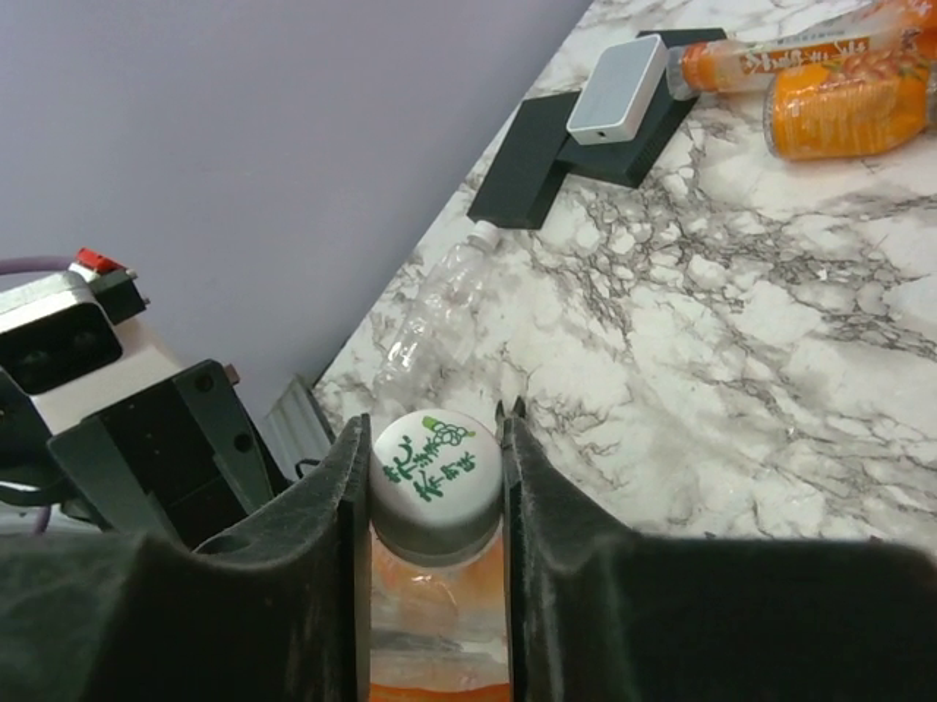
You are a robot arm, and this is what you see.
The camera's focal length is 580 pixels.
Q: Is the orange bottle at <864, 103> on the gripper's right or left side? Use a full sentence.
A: To center on the orange bottle at <864, 103>, the arm must translate right.
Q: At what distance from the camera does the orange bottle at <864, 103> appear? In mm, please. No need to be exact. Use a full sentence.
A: Seen from the camera, the orange bottle at <864, 103> lies at a depth of 368 mm.
